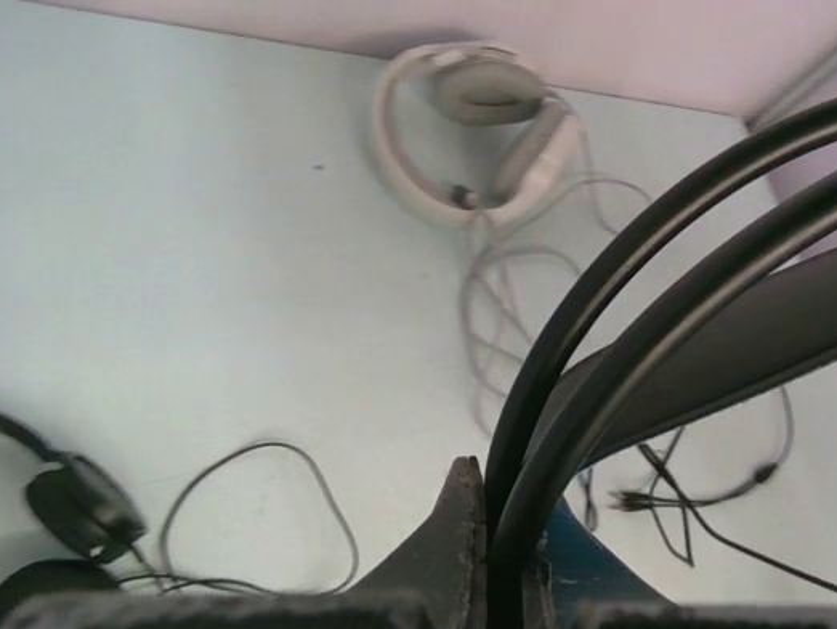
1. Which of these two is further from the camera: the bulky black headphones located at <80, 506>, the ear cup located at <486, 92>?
the ear cup
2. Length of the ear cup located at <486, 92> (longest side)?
11.2 cm
